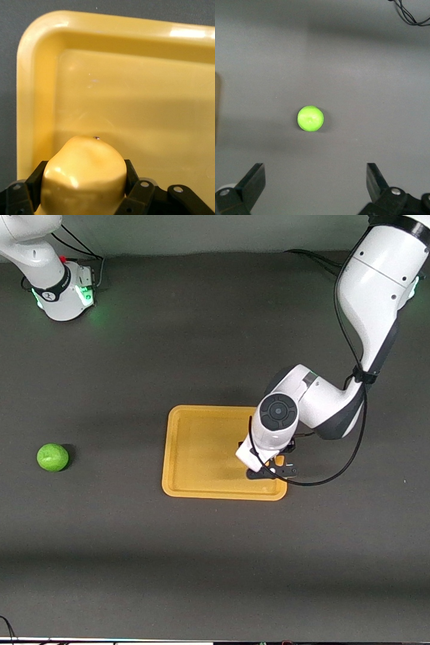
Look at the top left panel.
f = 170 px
Looking at this photo, what's the depth of the spot at pixel column 154, row 167? Answer in inches. Number only. Answer: 7.3
Looking at this photo, what's the depth of the spot at pixel column 7, row 123? Answer in inches. Number only. Answer: 6.7
Looking at this photo, what's the depth of the potato near column 83, row 175? Answer in inches. Number only. Answer: 4.6
